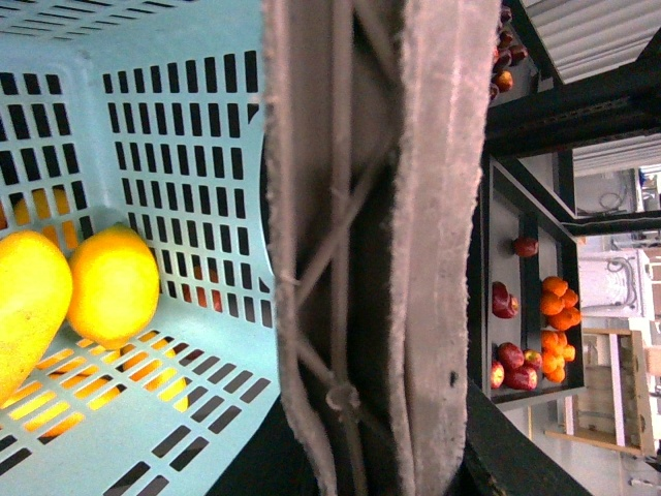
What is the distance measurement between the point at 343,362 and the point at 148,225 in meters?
0.290

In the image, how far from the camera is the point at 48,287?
0.244 meters

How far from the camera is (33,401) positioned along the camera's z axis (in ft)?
0.844

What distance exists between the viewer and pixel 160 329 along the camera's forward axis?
32.3 centimetres

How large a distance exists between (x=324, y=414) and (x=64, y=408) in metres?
0.258

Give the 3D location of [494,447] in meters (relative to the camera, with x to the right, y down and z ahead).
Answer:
(0.030, 0.035, 0.074)

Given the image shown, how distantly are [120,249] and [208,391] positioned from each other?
0.120 m

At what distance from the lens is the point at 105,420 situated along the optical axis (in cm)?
25.3

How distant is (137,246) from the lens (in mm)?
311

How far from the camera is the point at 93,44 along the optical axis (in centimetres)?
27.3

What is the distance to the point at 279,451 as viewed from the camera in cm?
7.5

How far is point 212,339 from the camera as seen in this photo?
0.321 metres

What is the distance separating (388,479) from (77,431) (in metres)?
0.246

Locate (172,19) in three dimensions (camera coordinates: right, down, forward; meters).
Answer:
(-0.093, -0.139, 0.241)

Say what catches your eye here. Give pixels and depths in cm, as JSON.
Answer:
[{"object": "round lemon", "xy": [115, 285], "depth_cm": 28.9}, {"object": "longer mango", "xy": [27, 309], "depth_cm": 23.3}, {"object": "basket", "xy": [196, 113], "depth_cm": 27.2}]
